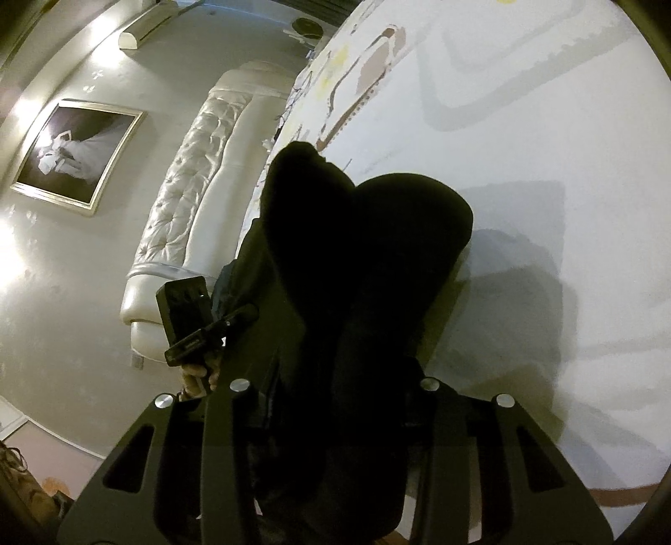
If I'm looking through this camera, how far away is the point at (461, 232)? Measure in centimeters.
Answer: 10.7
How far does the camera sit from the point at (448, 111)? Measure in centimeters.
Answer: 15.1
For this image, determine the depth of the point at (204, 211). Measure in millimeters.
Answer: 1196
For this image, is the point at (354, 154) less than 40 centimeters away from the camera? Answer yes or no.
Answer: Yes
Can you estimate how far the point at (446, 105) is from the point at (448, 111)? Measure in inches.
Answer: 0.3
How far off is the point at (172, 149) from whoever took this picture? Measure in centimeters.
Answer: 138.4
